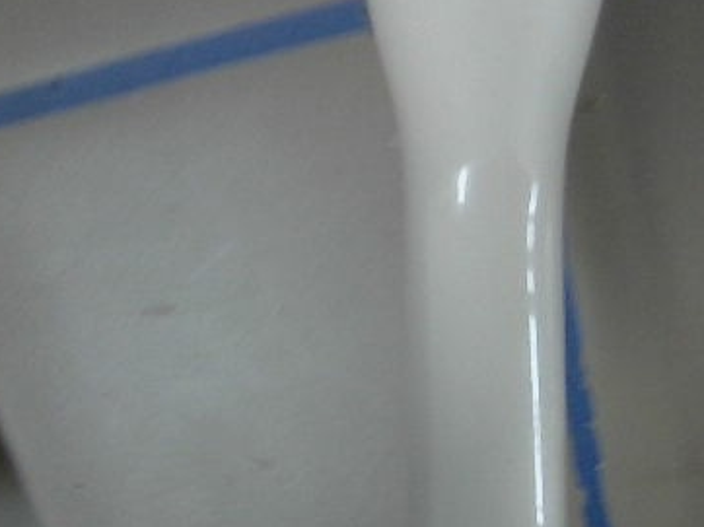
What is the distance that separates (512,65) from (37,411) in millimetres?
239

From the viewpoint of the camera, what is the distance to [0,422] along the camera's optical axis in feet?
1.026

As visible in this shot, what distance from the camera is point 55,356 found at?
12.04 inches

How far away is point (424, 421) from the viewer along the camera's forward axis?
0.129 meters

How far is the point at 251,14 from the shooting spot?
275mm

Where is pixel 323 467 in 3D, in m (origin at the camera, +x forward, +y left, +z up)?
(0.313, 0.010, -0.071)

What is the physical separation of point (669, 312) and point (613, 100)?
74 millimetres

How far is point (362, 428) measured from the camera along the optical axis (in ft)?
1.012

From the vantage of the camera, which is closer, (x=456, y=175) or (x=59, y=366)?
(x=456, y=175)

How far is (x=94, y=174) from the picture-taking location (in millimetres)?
289

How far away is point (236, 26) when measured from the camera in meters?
0.276

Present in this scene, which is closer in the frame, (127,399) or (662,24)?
(662,24)

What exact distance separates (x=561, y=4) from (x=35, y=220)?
214 millimetres

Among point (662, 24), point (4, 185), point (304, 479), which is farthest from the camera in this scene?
point (304, 479)

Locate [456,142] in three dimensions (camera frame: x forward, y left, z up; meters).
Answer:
(0.126, -0.015, 0.017)

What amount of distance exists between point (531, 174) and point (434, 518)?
0.168ft

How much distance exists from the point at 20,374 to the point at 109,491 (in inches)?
1.99

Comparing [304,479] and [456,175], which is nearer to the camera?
[456,175]

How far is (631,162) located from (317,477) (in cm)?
15.0

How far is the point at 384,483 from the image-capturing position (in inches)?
12.36

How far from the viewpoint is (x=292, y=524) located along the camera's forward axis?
0.319 m

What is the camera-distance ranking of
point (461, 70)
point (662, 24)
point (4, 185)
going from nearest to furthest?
1. point (461, 70)
2. point (662, 24)
3. point (4, 185)

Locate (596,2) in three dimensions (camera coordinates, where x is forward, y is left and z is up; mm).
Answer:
(130, -36, 38)
